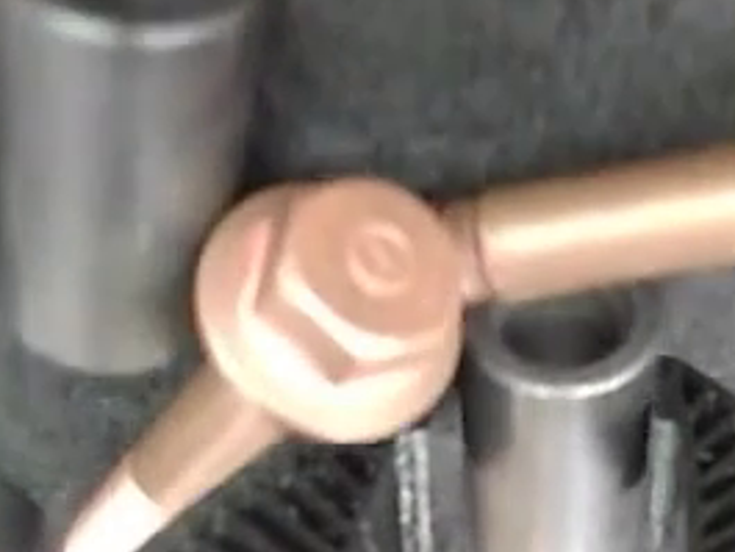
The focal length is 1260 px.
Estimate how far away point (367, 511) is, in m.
0.106
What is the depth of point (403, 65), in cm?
11.0
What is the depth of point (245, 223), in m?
0.102
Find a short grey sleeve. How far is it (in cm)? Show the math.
Pixel: (558, 392)
Edge pixels: (464, 446), (650, 446)
Apparent size = 650 − 464 = 186 px
Real size ≈ 1.8 cm
Depth = focal length × real size / apparent size = 1260 × 1.8 / 186 = 12.2 cm
